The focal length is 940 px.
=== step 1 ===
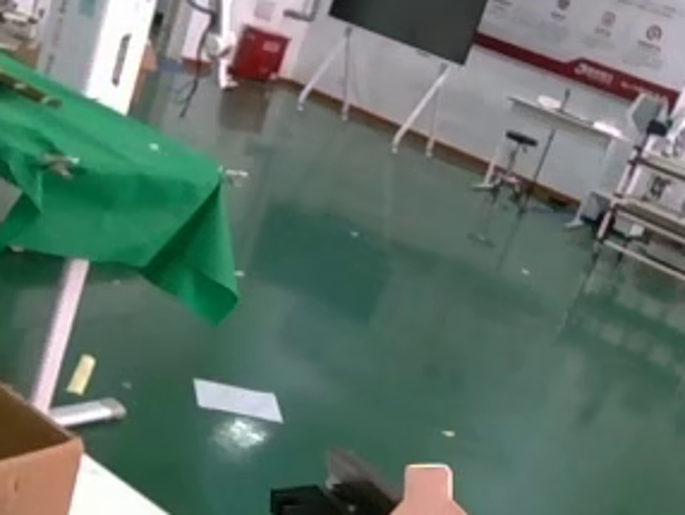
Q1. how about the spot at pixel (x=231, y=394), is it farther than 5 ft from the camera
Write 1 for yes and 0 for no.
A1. 1

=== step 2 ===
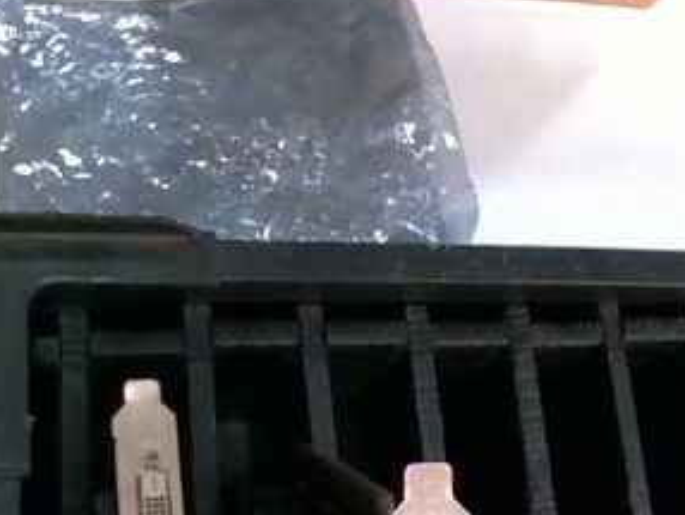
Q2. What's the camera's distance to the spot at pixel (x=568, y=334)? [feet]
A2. 1.1 ft.

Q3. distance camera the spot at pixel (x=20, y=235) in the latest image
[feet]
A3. 0.9 ft.

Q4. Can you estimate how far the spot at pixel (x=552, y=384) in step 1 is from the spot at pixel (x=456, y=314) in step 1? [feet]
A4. 2.1 ft.

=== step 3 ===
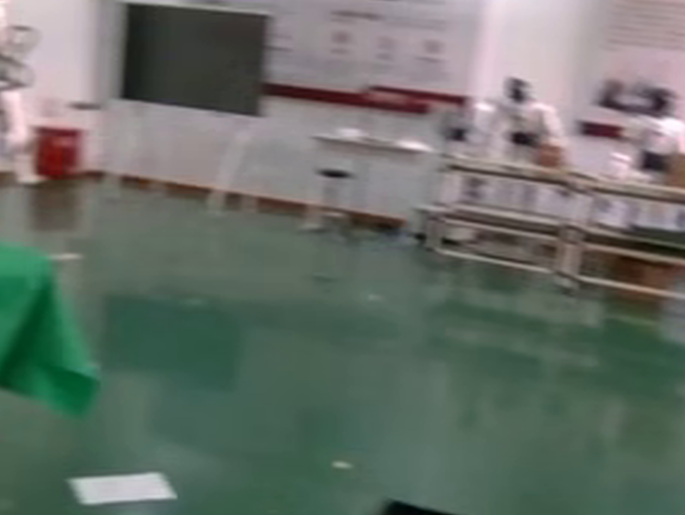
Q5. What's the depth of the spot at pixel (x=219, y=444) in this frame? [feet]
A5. 10.0 ft.

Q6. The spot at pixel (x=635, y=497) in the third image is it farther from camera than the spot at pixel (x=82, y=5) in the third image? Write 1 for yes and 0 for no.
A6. 0

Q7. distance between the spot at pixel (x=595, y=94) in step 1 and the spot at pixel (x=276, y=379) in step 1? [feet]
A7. 15.1 ft.

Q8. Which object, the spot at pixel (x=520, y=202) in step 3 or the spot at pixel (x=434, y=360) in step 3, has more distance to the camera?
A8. The spot at pixel (x=520, y=202) in step 3.

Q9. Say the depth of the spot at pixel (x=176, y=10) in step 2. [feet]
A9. 1.6 ft.

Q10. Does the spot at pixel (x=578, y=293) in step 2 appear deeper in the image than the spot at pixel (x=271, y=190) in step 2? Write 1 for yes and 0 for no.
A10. 0

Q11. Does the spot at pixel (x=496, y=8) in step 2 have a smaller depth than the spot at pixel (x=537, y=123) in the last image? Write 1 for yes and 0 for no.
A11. 1

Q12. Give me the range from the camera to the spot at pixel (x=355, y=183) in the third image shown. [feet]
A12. 23.7 ft.

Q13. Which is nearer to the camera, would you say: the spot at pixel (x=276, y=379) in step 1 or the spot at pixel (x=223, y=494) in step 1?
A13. The spot at pixel (x=223, y=494) in step 1.

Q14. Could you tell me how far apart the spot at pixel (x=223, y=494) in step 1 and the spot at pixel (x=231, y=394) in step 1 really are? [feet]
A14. 1.8 ft.

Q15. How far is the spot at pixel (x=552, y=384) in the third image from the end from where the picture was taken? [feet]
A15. 12.3 ft.

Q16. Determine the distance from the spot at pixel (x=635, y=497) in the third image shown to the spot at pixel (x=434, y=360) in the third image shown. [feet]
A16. 4.9 ft.

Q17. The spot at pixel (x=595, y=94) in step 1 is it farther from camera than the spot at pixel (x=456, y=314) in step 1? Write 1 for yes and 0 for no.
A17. 1

